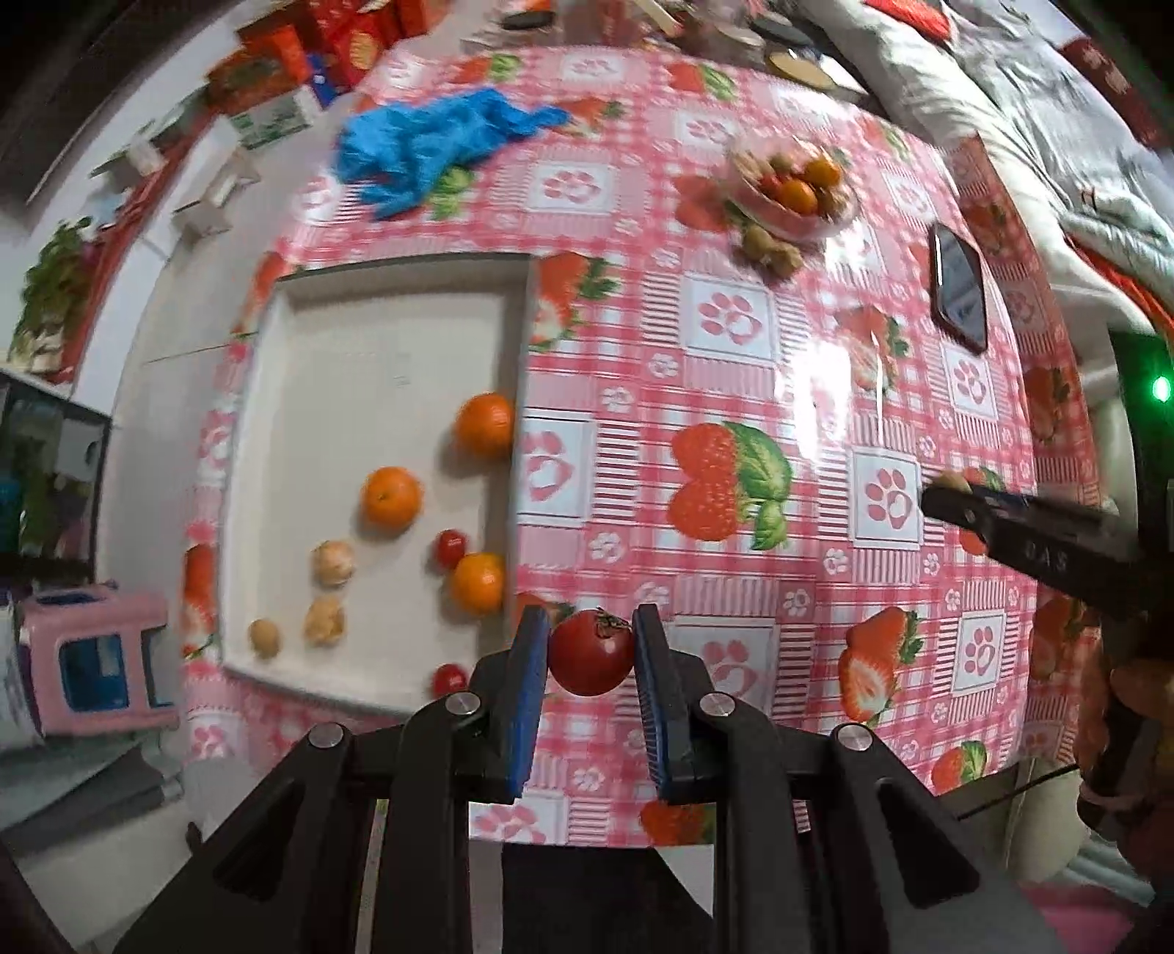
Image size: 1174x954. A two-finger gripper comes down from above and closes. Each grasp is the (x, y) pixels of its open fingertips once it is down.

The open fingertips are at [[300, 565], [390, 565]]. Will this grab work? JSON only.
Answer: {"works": true}

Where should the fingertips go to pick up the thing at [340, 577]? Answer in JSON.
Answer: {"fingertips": [[305, 536], [381, 590]]}

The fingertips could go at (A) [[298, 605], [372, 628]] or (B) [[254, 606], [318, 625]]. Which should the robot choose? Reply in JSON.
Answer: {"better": "A", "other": "finger_hits_object"}

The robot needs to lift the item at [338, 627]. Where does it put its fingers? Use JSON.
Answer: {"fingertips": [[306, 591], [364, 649]]}

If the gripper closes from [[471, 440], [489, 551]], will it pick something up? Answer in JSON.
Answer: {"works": false, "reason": "too_narrow"}

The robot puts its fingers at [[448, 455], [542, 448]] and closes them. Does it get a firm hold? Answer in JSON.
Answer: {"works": true}

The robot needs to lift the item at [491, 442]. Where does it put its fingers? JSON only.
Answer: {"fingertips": [[489, 494], [555, 488]]}

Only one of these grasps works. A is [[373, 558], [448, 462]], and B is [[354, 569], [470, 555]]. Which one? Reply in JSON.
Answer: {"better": "A", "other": "misses"}

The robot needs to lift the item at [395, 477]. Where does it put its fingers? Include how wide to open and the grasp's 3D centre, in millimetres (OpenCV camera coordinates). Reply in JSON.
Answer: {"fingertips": [[387, 545], [419, 457]], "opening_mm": 58, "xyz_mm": [-117, 0, 262]}

